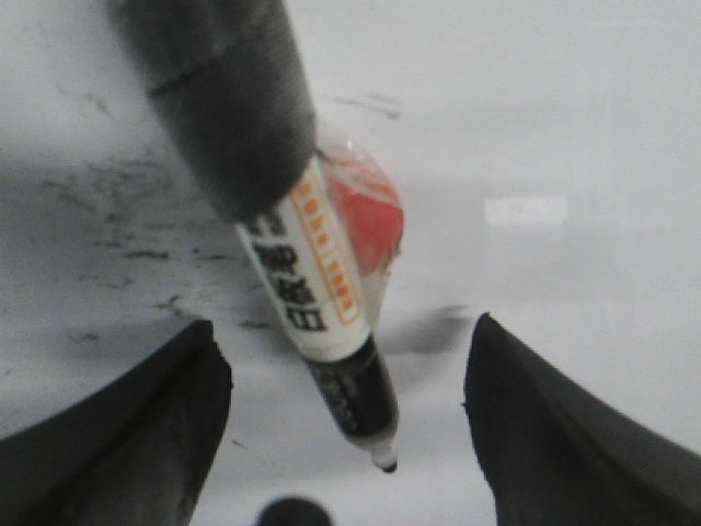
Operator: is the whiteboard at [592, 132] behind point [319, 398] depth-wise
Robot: No
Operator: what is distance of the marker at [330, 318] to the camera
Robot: 90 mm
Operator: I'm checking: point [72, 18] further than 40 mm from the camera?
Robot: Yes
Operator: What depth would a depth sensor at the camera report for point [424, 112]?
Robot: 96 mm
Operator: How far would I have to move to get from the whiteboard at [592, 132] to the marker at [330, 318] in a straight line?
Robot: 60 mm
